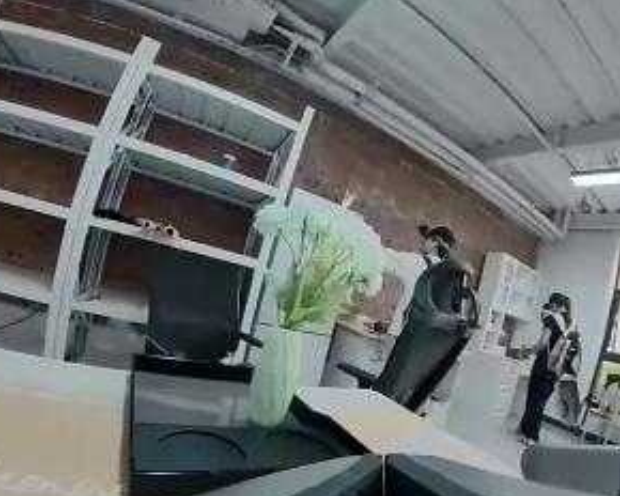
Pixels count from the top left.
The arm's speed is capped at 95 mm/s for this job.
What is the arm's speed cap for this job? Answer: The arm's speed is capped at 95 mm/s.
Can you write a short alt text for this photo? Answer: A tilted view of a workspace with pale flowers on a table, metal shelves against a brick wall and people in the background.
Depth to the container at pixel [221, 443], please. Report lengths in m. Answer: The container at pixel [221, 443] lies at roughly 0.28 m from the camera.
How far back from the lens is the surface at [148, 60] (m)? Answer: The surface at [148, 60] has a depth from the camera of 1.64 m.
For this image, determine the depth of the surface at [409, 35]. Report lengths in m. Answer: In camera coordinates, the surface at [409, 35] has a depth of 2.13 m.
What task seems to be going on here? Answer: Unclear, no object is being handled
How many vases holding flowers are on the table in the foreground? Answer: There is one vase.
